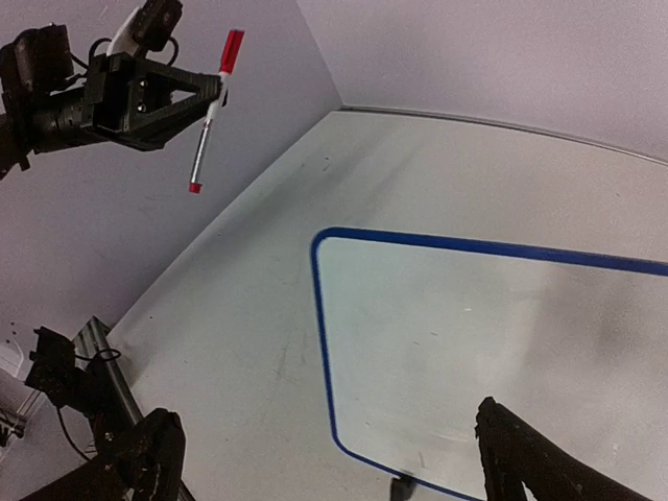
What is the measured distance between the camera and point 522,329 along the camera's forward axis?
0.169 m

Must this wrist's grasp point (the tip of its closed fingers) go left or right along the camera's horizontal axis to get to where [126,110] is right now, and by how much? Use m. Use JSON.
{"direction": "left", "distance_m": 0.160}

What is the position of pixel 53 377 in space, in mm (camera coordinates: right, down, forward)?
(-364, 168, 363)

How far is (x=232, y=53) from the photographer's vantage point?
0.249m

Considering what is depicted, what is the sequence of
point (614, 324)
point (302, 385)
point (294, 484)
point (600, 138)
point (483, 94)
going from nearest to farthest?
point (614, 324) < point (294, 484) < point (302, 385) < point (600, 138) < point (483, 94)

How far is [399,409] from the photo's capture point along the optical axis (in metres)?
0.239

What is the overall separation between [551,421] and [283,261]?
424 millimetres

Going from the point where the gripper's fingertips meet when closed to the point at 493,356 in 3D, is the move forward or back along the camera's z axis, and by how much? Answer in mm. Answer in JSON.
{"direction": "forward", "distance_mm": 90}

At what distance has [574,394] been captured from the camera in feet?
0.522

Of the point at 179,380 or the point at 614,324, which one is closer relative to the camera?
the point at 614,324

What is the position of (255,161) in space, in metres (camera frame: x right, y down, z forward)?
(-0.155, -0.195, 0.752)

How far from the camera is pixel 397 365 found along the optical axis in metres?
0.226

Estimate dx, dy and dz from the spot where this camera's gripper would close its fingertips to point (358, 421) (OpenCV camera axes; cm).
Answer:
(2.3, 8.6, 17.4)

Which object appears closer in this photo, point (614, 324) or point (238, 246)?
point (614, 324)

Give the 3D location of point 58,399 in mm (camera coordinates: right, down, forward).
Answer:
(-376, 207, 378)

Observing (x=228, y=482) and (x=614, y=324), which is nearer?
(x=614, y=324)

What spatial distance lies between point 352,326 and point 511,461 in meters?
0.170

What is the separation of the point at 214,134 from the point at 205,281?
0.297m

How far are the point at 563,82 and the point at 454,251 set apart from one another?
474 millimetres

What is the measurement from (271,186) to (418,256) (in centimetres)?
54.0

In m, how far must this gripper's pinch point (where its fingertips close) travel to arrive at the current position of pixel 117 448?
0.059

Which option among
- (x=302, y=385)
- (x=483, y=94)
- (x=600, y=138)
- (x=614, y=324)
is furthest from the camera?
(x=483, y=94)

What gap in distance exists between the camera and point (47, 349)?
37.3cm

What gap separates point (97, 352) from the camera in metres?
0.542

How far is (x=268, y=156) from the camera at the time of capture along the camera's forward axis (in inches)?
30.31

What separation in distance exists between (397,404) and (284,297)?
0.272 m

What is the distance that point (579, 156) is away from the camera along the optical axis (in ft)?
1.413
